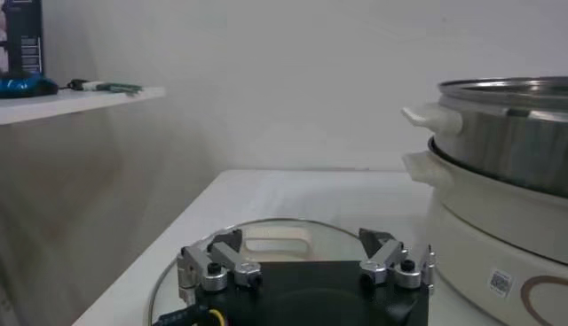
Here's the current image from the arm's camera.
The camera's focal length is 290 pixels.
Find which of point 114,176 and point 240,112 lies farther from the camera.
Point 114,176
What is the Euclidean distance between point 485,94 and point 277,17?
49.8 centimeters
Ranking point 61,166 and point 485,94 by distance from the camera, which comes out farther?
Point 61,166
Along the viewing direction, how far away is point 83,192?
85.6 centimeters
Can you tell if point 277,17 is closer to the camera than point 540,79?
No
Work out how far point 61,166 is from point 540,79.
109.7 centimeters
